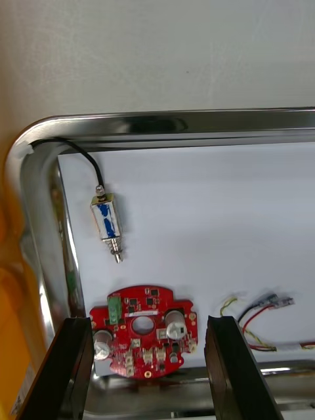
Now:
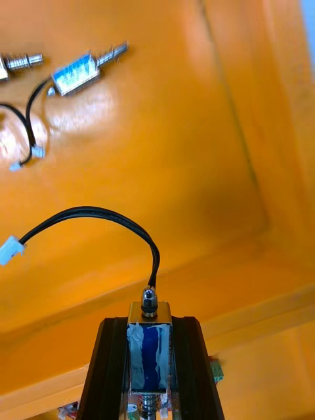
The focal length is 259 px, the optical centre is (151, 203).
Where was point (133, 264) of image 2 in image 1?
out of view
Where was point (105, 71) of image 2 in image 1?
out of view
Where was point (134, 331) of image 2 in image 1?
moved
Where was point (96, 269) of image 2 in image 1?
out of view
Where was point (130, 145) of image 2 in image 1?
out of view
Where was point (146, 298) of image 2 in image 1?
moved
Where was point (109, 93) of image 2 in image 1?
out of view
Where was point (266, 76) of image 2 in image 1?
out of view
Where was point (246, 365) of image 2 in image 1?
out of view
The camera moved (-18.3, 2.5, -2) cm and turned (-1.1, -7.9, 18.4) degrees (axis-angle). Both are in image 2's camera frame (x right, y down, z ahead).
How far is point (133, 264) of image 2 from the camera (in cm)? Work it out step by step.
In image 1: out of view, so can't triangulate
Depth: about 22.9 cm
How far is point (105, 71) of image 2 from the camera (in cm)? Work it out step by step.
In image 1: out of view, so can't triangulate
Depth: about 17.4 cm
